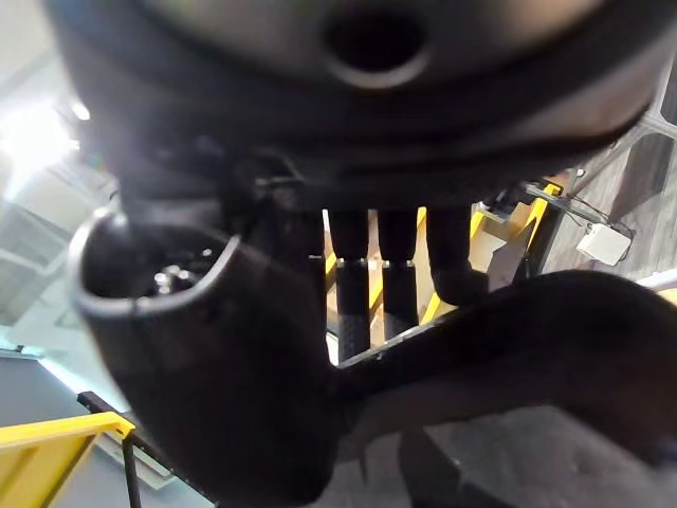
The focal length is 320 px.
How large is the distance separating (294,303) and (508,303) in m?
0.056

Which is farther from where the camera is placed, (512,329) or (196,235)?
(512,329)

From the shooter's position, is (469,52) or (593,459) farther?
(593,459)

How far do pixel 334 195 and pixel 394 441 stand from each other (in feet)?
0.191

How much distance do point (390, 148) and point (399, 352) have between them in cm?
5.2

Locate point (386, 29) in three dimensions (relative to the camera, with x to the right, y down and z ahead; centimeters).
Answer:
(0.6, -3.2, 4.4)

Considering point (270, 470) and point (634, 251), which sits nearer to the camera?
point (270, 470)

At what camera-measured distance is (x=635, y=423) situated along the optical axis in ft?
0.240

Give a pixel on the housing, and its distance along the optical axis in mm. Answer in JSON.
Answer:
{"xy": [508, 339], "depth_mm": 82}

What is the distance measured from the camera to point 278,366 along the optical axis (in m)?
0.062

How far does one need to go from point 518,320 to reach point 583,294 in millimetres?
17

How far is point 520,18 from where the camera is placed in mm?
43

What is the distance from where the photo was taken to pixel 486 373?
7.9 cm

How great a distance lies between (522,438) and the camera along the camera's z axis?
77mm

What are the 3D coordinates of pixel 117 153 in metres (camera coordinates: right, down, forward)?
(-0.037, -0.017, 0.053)

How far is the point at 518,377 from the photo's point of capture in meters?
0.079

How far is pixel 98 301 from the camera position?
47 mm

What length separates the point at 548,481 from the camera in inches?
2.97
